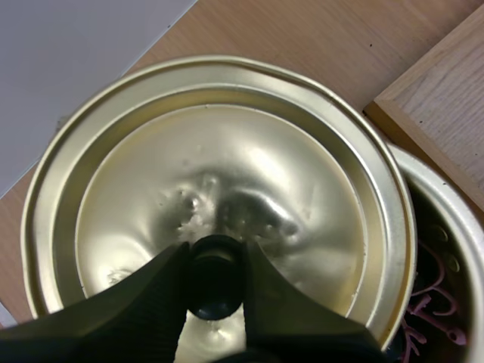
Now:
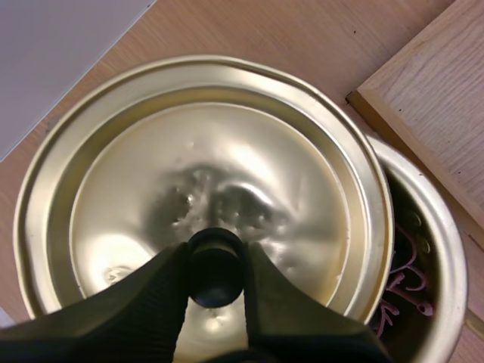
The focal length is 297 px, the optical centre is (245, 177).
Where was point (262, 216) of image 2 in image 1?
[270, 225]
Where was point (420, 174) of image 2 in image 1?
[444, 183]
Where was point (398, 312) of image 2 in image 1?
[425, 340]
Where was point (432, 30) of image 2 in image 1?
[453, 39]
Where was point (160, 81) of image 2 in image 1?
[172, 88]
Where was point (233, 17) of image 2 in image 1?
[249, 34]
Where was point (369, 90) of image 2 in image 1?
[387, 101]
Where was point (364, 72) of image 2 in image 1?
[381, 84]
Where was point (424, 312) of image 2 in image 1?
[456, 341]
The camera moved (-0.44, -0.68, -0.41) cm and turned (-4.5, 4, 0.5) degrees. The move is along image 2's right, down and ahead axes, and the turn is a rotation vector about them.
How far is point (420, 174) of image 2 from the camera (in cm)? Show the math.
Match in image 1: (444, 183)
Lens distortion: small
Corrected for the turn = (444, 183) rotated by (4.5, -4, -0.5) degrees = (415, 158)
Shift in y = 158 − 174 = -16 px
Pixels from centre = 158 − 177 = -19 px
Depth = (focal length × move down − pixels from centre × move ahead) ÷ shift = (297 × (-0.68) − (-19) × (-0.41)) ÷ (-16) = (-201.96 − 7.79) ÷ (-16) = -209.75 ÷ (-16) = 13.1 cm
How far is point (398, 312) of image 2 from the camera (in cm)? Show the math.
Match in image 1: (425, 340)
Lens distortion: small
Corrected for the turn = (425, 340) rotated by (4.5, -4, -0.5) degrees = (393, 304)
Shift in y = 304 − 312 = -8 px, too small to triangulate
Depth ≈ 16.4 cm
